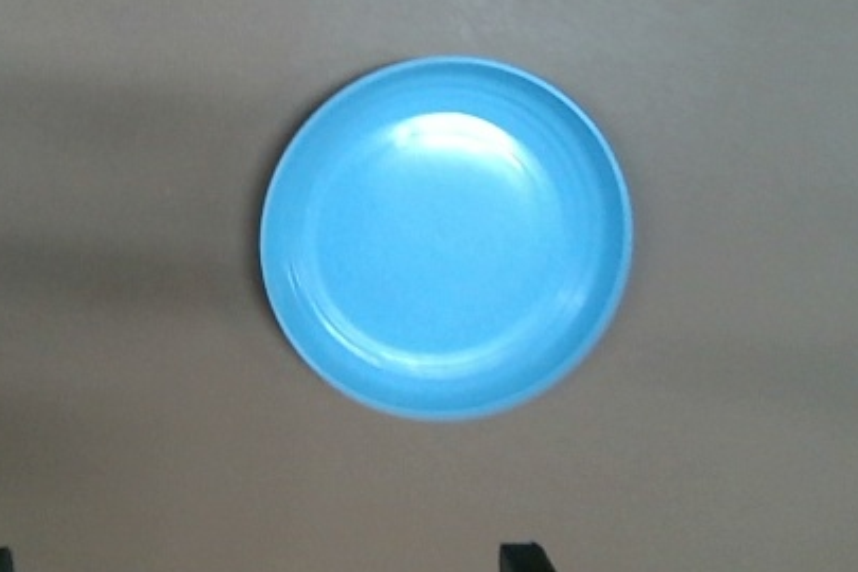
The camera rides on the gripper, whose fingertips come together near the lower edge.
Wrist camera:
<question>Can you tell how far the blue plate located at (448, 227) is from the camera?
a: 305 millimetres
b: 456 millimetres
c: 203 millimetres
d: 684 millimetres</question>
<answer>b: 456 millimetres</answer>
<question>Please report the left/right offset of the blue plate from the gripper.
a: 88 millimetres right
b: 88 millimetres left</question>
<answer>a: 88 millimetres right</answer>
<question>Using the camera on the wrist, should the hand be nudged up or down to point right at the blue plate?
a: up
b: down</question>
<answer>a: up</answer>
